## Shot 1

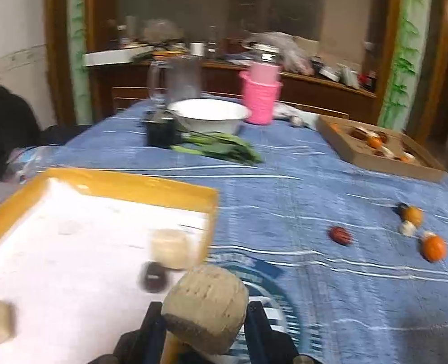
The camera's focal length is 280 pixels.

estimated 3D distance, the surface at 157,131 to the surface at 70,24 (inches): 47
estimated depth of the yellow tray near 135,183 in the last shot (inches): 12
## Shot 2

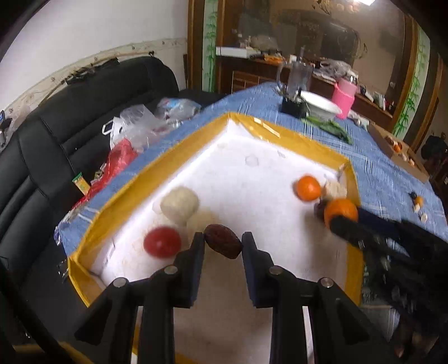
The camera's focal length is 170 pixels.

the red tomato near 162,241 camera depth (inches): 5
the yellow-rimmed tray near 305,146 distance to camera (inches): 10
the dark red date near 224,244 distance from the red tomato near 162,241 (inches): 2
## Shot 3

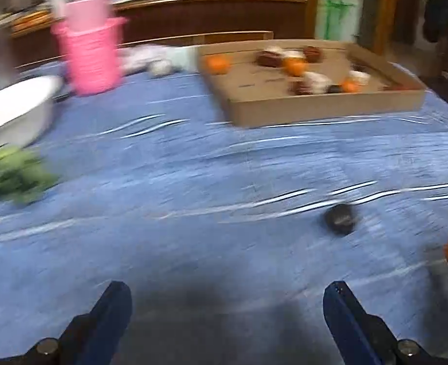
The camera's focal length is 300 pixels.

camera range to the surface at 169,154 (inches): 11
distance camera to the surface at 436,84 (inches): 87
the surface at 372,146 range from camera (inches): 11
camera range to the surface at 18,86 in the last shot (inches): 13
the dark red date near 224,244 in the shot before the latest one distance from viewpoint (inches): 4
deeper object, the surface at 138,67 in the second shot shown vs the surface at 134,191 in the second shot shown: surface at 138,67 in the second shot shown
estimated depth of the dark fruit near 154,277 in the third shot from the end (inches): 8
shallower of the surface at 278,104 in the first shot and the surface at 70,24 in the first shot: surface at 278,104 in the first shot
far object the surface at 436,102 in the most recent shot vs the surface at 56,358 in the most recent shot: surface at 436,102 in the most recent shot
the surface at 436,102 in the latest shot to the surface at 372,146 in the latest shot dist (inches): 10
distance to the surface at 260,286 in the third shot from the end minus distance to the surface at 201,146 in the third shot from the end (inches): -9
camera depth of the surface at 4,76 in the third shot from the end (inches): 40
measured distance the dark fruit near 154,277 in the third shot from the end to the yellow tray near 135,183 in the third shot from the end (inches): 5
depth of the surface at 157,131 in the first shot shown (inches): 18
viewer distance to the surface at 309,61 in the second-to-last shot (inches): 30
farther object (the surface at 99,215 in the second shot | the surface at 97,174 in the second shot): surface at 97,174 in the second shot
